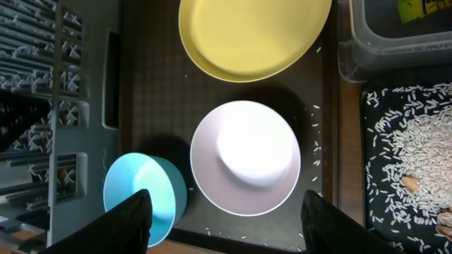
Prompt: Project the fingertip-to-black tray located at (170, 94) vector onto the approach axis: how long is it? [cm]
Response: 24.5 centimetres

Prompt: How far sideways must you move the gripper to be aligned with the black tray located at (170, 94)? [cm]
Response: 7.8 centimetres left

